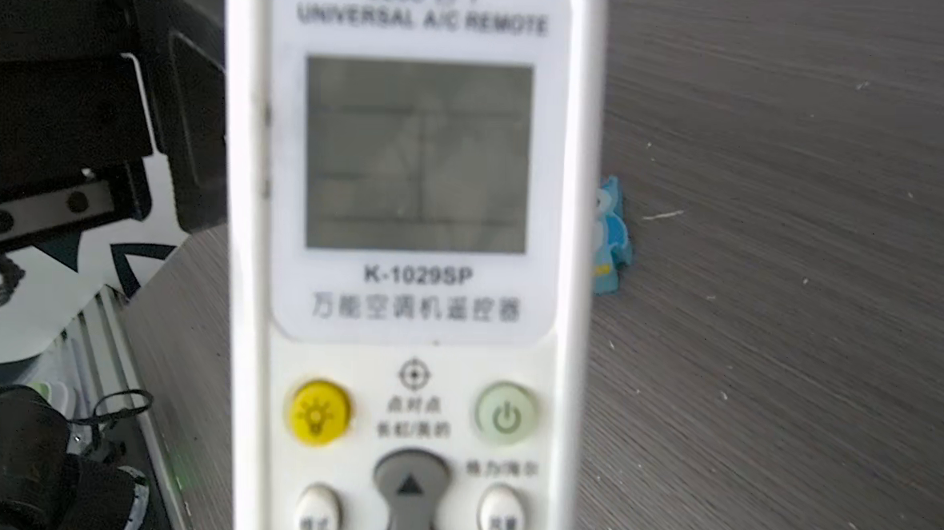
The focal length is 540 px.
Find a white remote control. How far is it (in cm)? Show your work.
Pixel: (417, 37)
Opposite edges: (232, 349), (586, 349)
Apparent span = 586 - 232 = 354 px
True span ≈ 4.7 cm
Distance from the camera = focal length × true span / apparent span = 540 × 4.7 / 354 = 7.2 cm
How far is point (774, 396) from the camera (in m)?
0.260
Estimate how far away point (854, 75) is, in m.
0.312
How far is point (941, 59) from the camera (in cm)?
29.3
